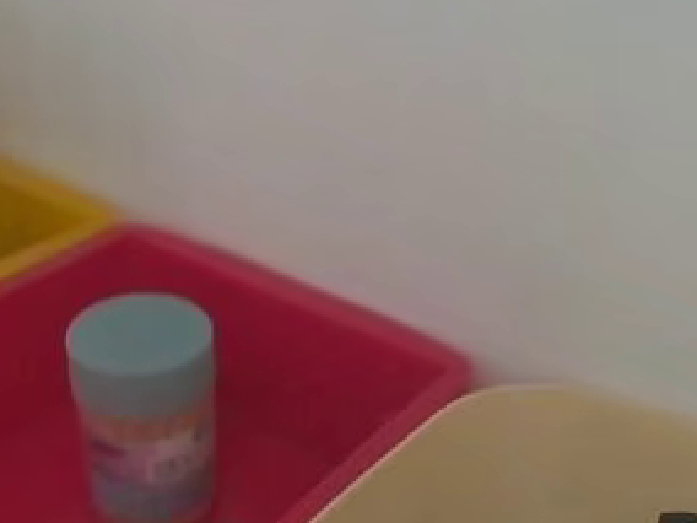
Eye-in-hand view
camera depth of the point at (335, 241): 38.2 cm
the point at (438, 438) z-depth: 31.4 cm
the point at (622, 33) camera range: 27.2 cm
the point at (438, 438) / the point at (322, 332) distance: 7.7 cm
depth difference (the point at (158, 6) farther than the point at (526, 423)): 6.3 cm
est. distance the point at (335, 241) to the point at (622, 33): 14.7 cm
